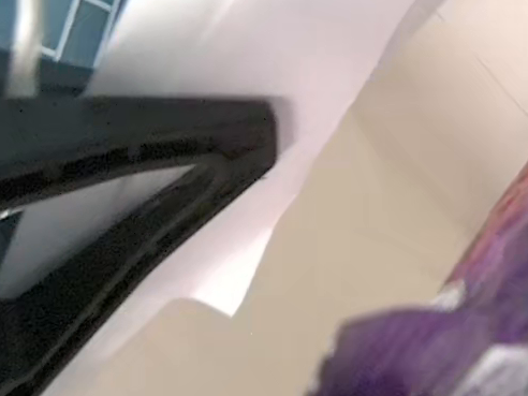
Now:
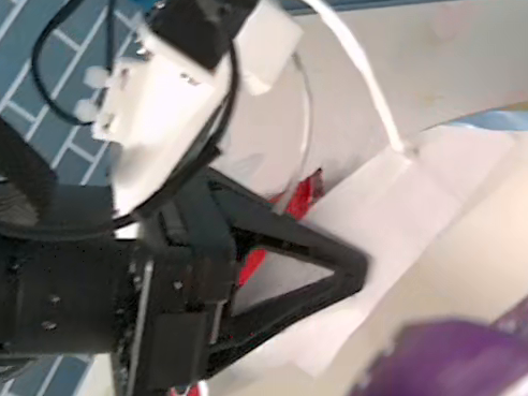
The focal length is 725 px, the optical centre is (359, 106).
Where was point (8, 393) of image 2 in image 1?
hidden
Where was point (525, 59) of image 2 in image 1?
out of view
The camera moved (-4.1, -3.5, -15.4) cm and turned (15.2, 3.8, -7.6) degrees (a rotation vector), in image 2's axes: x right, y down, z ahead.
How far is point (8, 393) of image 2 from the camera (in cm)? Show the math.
Same point in image 1: hidden, so can't triangulate
Depth ≈ 79.5 cm
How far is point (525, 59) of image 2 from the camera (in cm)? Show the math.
Same point in image 1: out of view, so can't triangulate
Depth ≈ 67.3 cm
